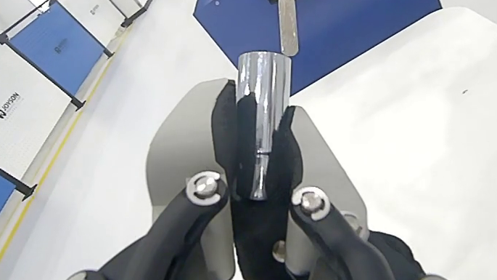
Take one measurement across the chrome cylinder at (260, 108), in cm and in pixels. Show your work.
Real span ≈ 5.1 cm
Endpoints: (253, 199), (266, 51)
Span in pixels = √((266 − 253)² + (199 − 51)²) = 149 px
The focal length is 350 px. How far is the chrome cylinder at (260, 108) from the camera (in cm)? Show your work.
Depth = focal length × real span ÷ span in pixels = 350 × 5.1 ÷ 149 = 12.0 cm
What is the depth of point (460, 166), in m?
0.375
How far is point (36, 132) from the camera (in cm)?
362.5
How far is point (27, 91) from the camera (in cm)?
374.3
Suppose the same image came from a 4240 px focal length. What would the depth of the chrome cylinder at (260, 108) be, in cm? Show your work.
Depth = focal length × real span ÷ span in pixels = 4240 × 5.1 ÷ 149 = 145.1 cm
